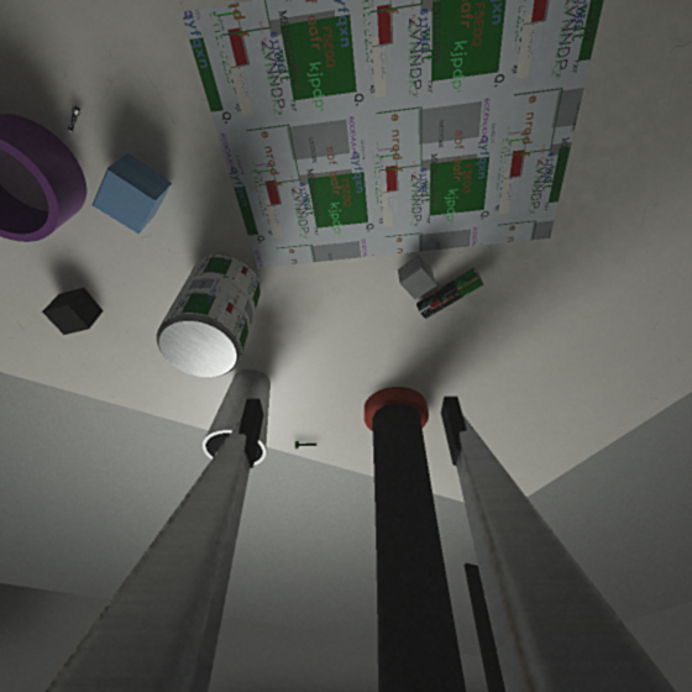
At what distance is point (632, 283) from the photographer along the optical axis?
0.434 meters

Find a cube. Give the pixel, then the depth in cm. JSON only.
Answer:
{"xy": [131, 193], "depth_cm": 33.6}

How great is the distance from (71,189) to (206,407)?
321 mm

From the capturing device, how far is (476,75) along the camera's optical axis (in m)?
0.313

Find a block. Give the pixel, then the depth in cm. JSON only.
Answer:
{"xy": [417, 277], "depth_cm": 40.2}

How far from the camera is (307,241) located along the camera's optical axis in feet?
1.335

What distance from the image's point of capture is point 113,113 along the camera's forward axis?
334 mm

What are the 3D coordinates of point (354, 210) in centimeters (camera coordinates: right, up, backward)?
(0.8, 12.8, -38.5)

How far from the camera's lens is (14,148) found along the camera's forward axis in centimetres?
30.8

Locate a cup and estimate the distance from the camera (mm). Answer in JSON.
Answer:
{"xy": [234, 407], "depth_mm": 470}

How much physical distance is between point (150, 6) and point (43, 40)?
8.8cm

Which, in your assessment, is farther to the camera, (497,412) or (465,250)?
(497,412)

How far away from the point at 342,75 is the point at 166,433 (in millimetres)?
2075

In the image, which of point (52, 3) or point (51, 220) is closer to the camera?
point (52, 3)

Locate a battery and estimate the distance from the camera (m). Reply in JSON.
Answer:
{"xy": [450, 293], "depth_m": 0.423}

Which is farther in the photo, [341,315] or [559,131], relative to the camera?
[341,315]

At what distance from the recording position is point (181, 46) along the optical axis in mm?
304

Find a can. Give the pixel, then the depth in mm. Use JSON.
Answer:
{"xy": [210, 316], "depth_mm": 340}

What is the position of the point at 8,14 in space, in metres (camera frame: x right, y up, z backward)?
(-0.244, 0.240, -0.293)

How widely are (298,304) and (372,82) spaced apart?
0.226 metres

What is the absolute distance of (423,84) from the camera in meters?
0.318

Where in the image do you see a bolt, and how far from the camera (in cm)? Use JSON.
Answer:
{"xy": [73, 118], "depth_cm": 33.2}

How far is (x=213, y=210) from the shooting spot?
38.7cm
